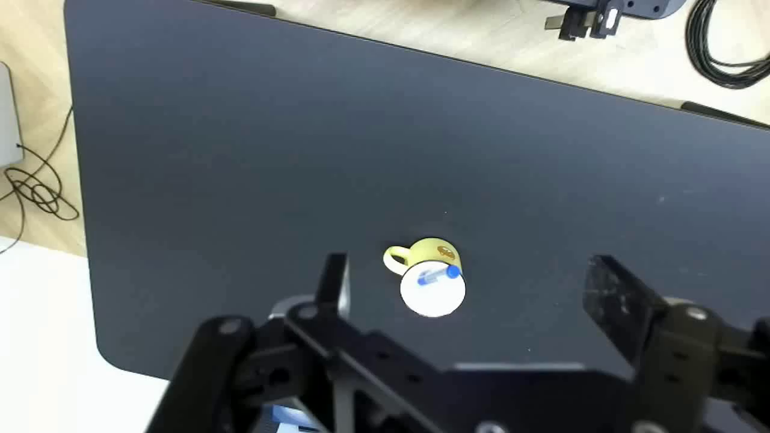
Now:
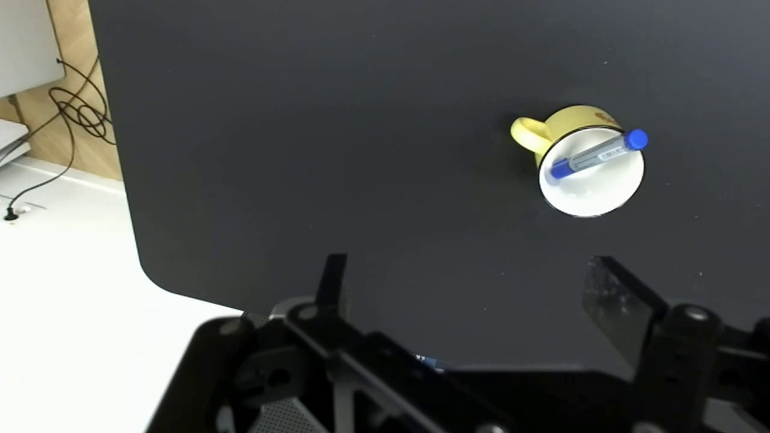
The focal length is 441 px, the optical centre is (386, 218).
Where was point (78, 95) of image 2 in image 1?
[34, 175]
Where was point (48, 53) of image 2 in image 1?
[10, 138]
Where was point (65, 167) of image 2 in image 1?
[13, 240]
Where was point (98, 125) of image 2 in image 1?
[52, 202]
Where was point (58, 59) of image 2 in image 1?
[18, 144]
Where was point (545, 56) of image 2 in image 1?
[408, 206]
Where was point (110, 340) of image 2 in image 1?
[52, 413]
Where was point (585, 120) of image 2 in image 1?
[428, 254]
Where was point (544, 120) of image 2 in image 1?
[409, 247]
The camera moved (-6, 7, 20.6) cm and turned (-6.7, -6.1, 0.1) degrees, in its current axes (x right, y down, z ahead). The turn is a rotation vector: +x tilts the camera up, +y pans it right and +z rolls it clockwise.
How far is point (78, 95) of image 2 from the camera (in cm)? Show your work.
In image 1: (34, 175)
Lens distortion: small
With the camera's turn undone = (34, 175) rotated by (6.7, 6.1, -0.1) degrees = (100, 128)
Shift in y = 128 - 95 = 33 px
Pixels from centre = 128 - 218 = -90 px
Depth = (focal length × move down - pixels from centre × move ahead) / shift = (441 × 7 - (-90) × 20.6) / 33 = (3087 - (-1854)) / 33 = 4941 / 33 = 149.7 cm
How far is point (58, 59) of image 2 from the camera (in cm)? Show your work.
In image 1: (18, 144)
Lens distortion: small
With the camera's turn undone = (18, 144) rotated by (6.7, 6.1, -0.1) degrees = (83, 98)
Shift in y = 98 - 59 = 39 px
Pixels from centre = 98 - 218 = -120 px
Depth = (focal length × move down - pixels from centre × move ahead) / shift = (441 × 7 - (-120) × 20.6) / 39 = (3087 - (-2472)) / 39 = 5559 / 39 = 142.5 cm
